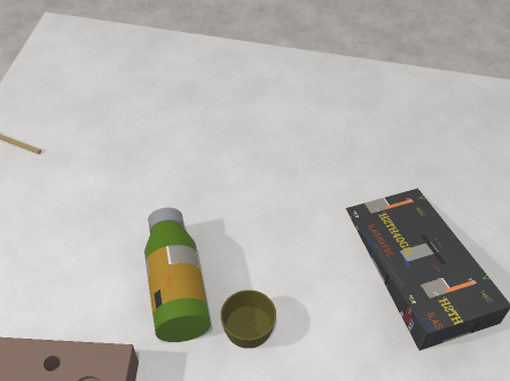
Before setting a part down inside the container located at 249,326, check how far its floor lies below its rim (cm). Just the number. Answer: 2.0
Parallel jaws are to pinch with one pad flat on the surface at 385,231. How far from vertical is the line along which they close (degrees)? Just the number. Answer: 12
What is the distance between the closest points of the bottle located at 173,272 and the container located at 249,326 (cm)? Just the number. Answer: 0.8
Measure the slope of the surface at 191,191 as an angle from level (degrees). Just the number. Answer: 0
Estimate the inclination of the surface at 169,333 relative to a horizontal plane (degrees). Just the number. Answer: 90
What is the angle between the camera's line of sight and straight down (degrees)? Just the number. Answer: 38
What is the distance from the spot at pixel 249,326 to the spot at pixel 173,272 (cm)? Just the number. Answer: 7.7
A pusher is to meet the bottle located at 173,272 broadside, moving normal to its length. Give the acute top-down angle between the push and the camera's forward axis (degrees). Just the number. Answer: 78
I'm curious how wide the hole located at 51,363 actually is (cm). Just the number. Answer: 1.2
